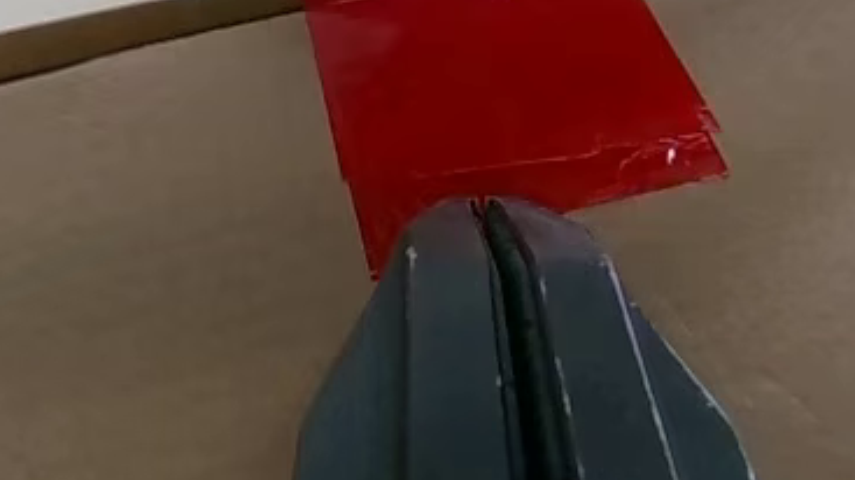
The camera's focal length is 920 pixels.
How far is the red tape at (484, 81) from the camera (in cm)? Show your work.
Actual size ~ 4.6 cm
Opposite edges: (331, 125), (663, 31)
Apparent size = sqrt((663 - 331)**2 + (125 - 31)**2) = 345 px
Depth = focal length * actual size / apparent size = 920 * 4.6 / 345 = 12.3 cm
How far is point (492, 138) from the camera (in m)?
0.115
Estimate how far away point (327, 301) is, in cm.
10.2
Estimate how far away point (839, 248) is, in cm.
10.2
